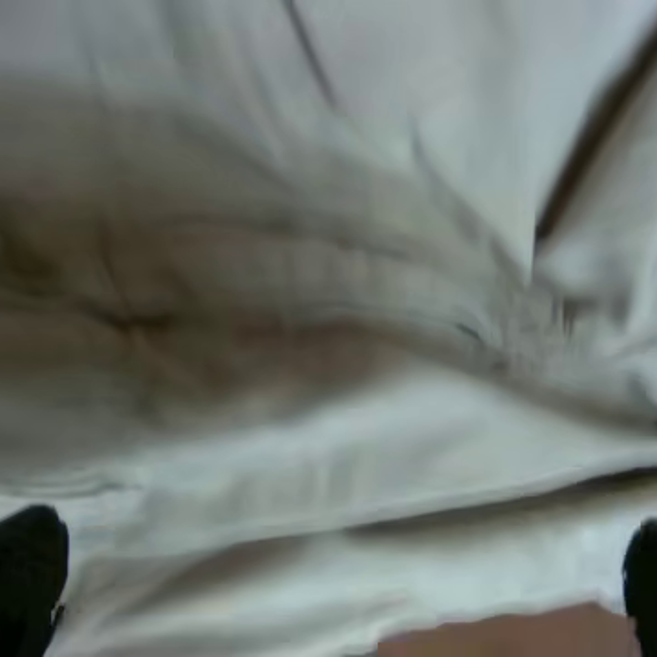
1. Lateral shift needed to align the end effector with the cloth @ column 216, row 334? (in m) No need to be exact.
0.04 left
